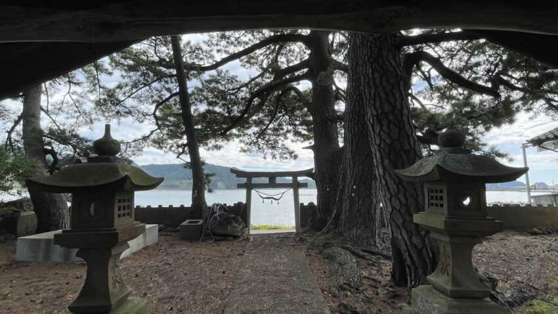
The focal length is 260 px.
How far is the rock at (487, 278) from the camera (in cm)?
285.5
